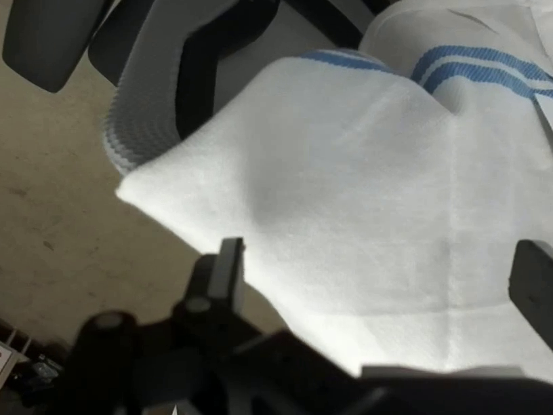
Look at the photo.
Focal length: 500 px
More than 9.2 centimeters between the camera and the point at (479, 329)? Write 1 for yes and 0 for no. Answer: 1
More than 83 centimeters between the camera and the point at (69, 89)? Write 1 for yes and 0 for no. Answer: 1
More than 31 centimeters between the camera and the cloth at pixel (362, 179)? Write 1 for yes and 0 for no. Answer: 0
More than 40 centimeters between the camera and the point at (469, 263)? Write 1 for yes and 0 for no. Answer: 0
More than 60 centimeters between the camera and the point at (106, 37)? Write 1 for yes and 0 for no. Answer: 1
